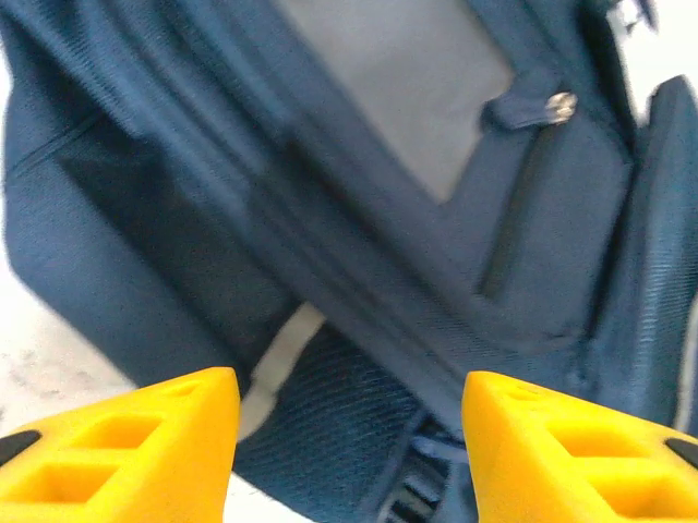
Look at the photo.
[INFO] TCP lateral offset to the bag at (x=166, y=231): Left: 0.058 metres.
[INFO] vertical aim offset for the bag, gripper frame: Up: 0.016 metres.
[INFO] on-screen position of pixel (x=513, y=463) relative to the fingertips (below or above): Below.
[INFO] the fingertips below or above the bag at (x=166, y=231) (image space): Below.
